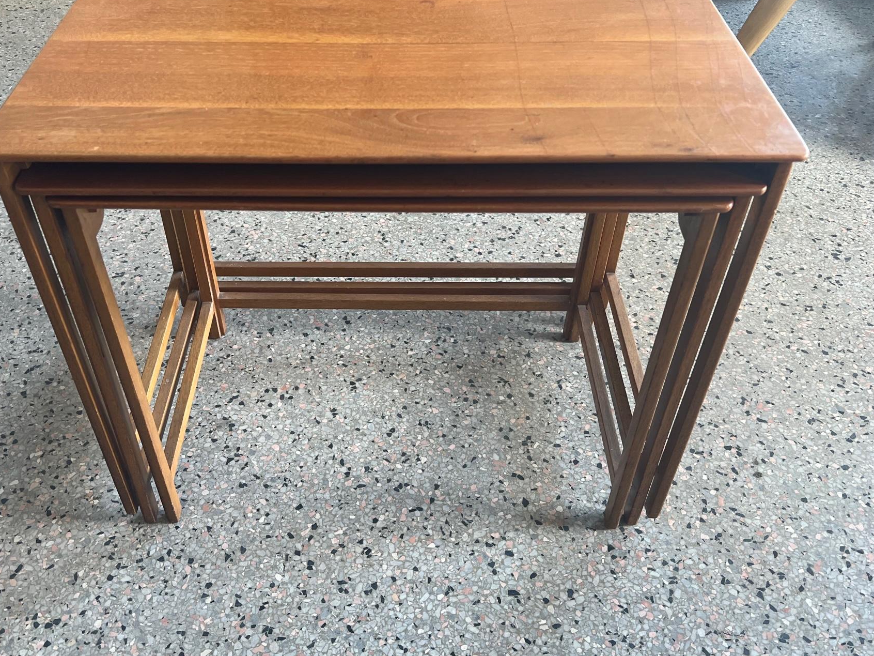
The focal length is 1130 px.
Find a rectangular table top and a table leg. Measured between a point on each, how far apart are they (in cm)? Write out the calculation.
Rectangular table top: at (392, 69), depth ≈ 88.7 cm
Table leg: at (65, 329), depth ≈ 89.2 cm
Gap in the image plane ≈ 33.0 cm
Depth gap = 89.2 − 88.7 = 0.5 cm
Straight-line distance = √(gap in the image plane² + depth gap²) = √(33.0² + 0.5²) = 33.0 cm
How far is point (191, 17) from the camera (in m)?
0.962
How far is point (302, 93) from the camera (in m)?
0.856
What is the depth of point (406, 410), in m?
1.182
